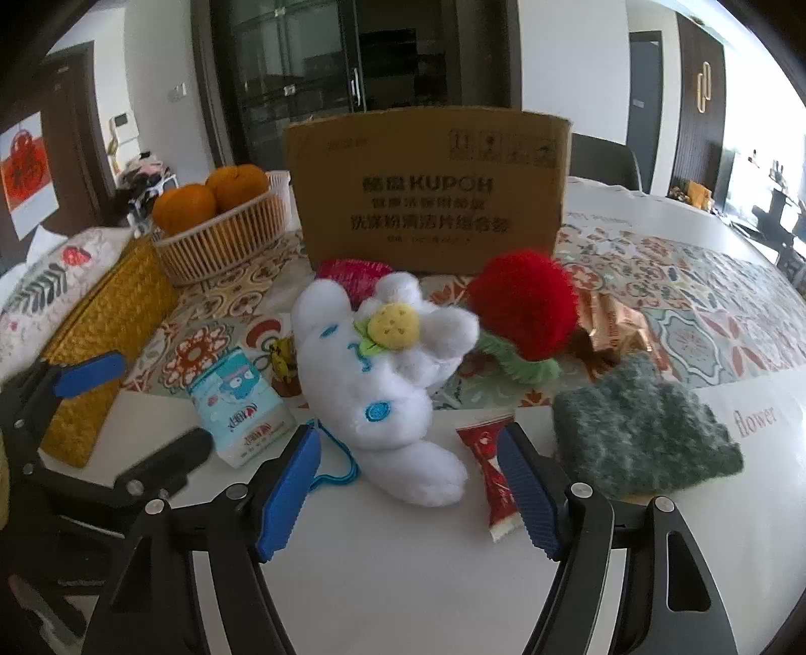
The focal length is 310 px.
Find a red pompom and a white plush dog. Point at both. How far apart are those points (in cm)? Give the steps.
Red pompom: at (522, 297), depth ~ 16.6 cm
White plush dog: at (367, 367), depth ~ 14.2 cm
Gap in the image plane ~ 9.1 cm
Depth gap = 16.6 - 14.2 = 2.4 cm
Distance = sqrt(gap in the image plane**2 + depth gap**2) = sqrt(9.1**2 + 2.4**2) = 9.4 cm
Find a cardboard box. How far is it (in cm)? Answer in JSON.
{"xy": [423, 189], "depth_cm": 22.2}
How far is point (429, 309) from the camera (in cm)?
15.7
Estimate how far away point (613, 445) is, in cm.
12.3
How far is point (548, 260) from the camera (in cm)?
17.8
